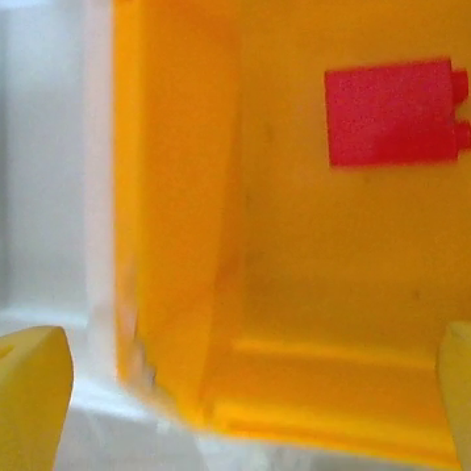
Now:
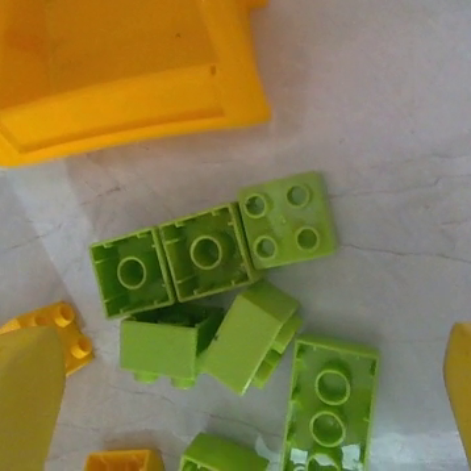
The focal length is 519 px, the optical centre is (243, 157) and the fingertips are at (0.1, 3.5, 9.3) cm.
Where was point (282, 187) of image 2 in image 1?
out of view
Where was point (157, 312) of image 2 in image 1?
out of view
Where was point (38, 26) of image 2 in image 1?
[237, 243]
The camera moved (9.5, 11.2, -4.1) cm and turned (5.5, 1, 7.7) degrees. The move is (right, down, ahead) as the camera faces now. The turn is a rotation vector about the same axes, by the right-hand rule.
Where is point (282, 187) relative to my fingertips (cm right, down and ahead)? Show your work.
Match in image 1: out of view, so can't triangulate
Estimated depth ≈ 19.3 cm
Right of the camera = (x - centre x) × depth / focal length = (282 - 243) × 19.3 / 519 = 1.5 cm
Down from the camera = (y - centre y) × depth / focal length = (187 - 157) × 19.3 / 519 = 1.1 cm
Offset = (right, down, depth) - fingertips = (1.5, 1.1, 19.3) - (0.1, 3.5, 9.3) = (1.4, -2.4, 10.0) cm
Would closing now pinch that exact spot? no
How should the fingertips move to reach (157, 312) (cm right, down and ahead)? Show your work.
Match in image 1: out of view, so can't triangulate
Estimated depth ≈ 21.5 cm
Right of the camera = (x - centre x) × depth / focal length = (157 - 243) × 21.5 / 519 = -3.6 cm
Down from the camera = (y - centre y) × depth / focal length = (312 - 157) × 21.5 / 519 = 6.4 cm
Offset = (right, down, depth) - fingertips = (-3.6, 6.4, 21.5) - (0.1, 3.5, 9.3) = (-3.7, 2.9, 12.2) cm
Would closing now pinch that exact spot? no
